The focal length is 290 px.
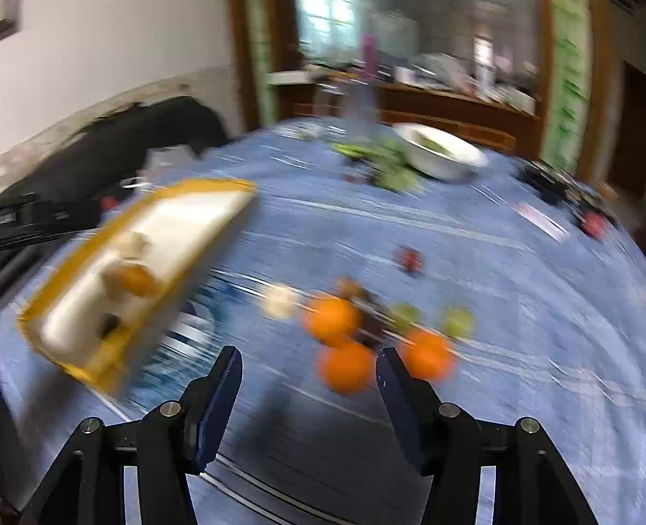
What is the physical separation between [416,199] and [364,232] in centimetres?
10.6

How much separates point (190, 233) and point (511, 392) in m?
0.375

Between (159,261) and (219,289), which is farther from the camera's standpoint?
(159,261)

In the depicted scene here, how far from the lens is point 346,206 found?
0.362 meters

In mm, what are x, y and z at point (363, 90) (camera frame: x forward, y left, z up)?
(462, -77, 317)

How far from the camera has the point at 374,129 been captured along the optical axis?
1.687ft

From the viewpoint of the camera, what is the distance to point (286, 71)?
1141 millimetres

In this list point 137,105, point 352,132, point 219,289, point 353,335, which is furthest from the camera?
point 137,105

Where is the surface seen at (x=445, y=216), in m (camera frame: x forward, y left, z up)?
(0.340, -0.154, 0.059)

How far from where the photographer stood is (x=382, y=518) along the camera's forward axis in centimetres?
11.2

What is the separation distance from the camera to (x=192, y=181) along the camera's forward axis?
0.367 metres

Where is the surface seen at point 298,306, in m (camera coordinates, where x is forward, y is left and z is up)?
(0.241, 0.020, -0.037)

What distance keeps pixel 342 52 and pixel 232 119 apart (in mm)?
802

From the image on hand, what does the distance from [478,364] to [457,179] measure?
332 mm

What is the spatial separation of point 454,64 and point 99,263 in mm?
1262

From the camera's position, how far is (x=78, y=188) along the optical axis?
76.1 cm

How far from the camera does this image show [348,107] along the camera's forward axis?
0.497m

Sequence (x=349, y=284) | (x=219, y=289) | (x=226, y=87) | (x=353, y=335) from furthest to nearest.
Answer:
(x=226, y=87), (x=219, y=289), (x=349, y=284), (x=353, y=335)

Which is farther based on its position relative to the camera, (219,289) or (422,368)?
(219,289)

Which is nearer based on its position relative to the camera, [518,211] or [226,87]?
[518,211]

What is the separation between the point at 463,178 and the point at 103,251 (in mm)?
558

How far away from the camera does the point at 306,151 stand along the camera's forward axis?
0.542 m

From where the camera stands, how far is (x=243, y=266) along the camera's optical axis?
285 millimetres
